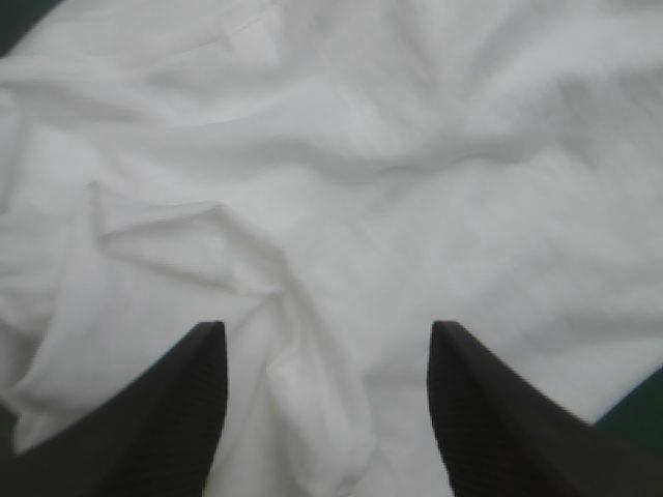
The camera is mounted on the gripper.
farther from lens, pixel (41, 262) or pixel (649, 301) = pixel (649, 301)
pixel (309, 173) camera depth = 218 mm
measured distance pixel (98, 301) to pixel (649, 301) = 251 mm
